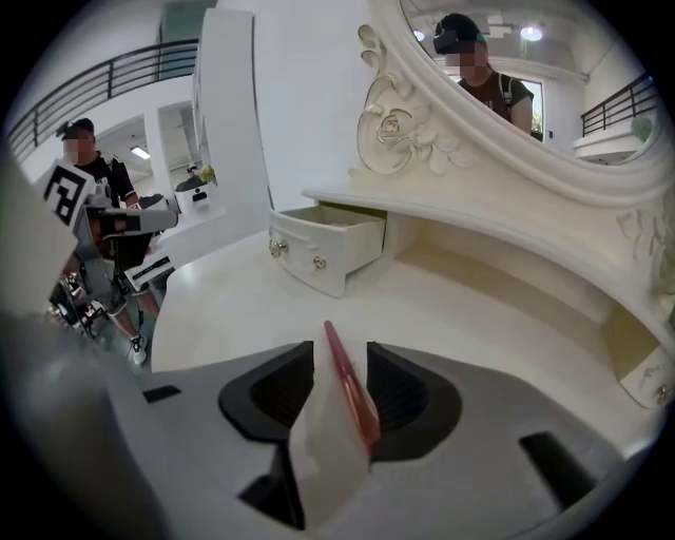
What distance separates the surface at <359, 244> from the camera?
6.9 inches
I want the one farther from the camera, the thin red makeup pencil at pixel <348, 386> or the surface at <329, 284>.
the surface at <329, 284>
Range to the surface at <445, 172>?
7.5 inches
